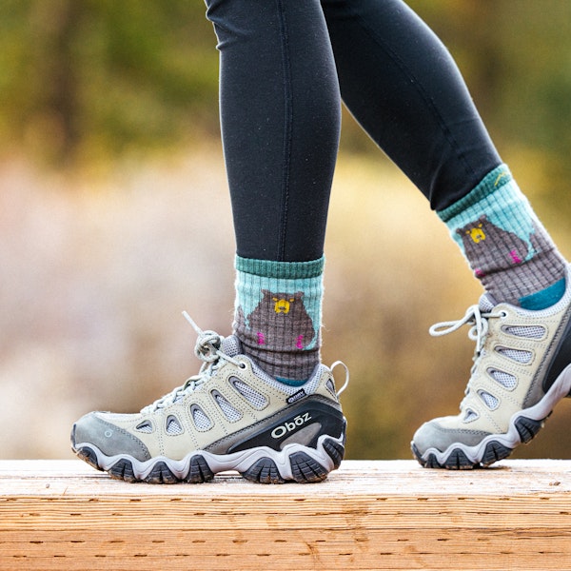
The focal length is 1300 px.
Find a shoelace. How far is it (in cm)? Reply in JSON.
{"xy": [206, 370], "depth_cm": 136.3}
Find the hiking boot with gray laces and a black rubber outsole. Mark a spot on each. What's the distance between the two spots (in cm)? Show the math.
Hiking boot with gray laces: at (222, 425), depth ≈ 132.7 cm
Black rubber outsole: at (204, 471), depth ≈ 131.6 cm
Gap in the image plane ≈ 4.8 cm
Depth gap = 132.7 − 131.6 = 1.1 cm
Distance = √(gap in the image plane² + depth gap²) = √(4.8² + 1.1²) = 4.9 cm
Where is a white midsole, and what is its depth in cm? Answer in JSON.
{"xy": [222, 459], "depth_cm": 131.8}
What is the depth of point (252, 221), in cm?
129.3
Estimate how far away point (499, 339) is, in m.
1.434
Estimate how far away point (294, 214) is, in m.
1.282
